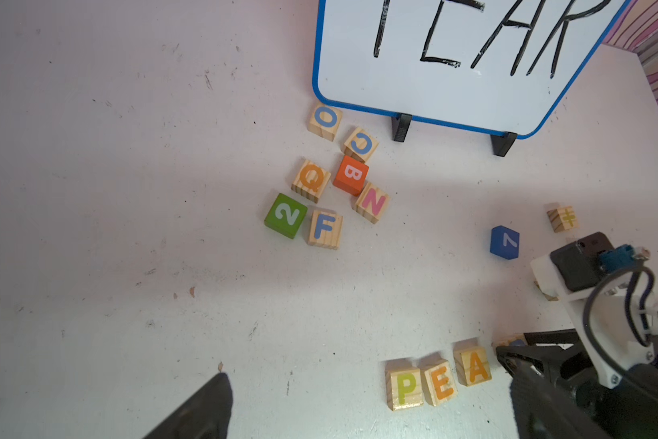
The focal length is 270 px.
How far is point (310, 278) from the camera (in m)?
0.257
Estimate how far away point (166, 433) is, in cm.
6.9
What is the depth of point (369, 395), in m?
0.246
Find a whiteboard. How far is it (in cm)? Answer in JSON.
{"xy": [454, 91], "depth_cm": 30.4}
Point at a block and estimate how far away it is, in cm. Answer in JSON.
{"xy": [474, 365], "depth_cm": 27.1}
